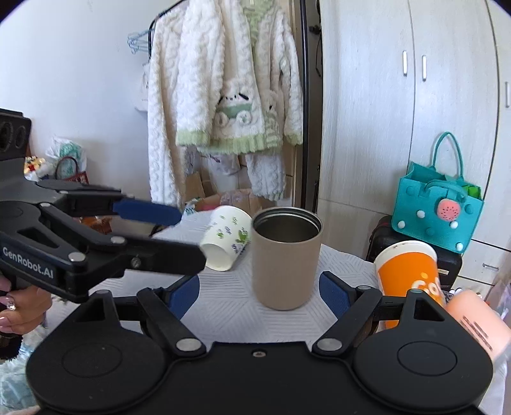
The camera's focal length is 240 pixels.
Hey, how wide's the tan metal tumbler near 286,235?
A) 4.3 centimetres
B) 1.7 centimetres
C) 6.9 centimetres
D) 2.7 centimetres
C) 6.9 centimetres
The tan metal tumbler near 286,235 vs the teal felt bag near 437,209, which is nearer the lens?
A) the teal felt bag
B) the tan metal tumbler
B) the tan metal tumbler
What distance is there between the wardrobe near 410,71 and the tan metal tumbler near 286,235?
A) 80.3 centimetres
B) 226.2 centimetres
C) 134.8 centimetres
A) 80.3 centimetres
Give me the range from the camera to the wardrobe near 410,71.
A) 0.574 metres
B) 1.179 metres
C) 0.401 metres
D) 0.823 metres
A) 0.574 metres
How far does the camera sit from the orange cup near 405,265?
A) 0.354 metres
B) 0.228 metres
B) 0.228 metres
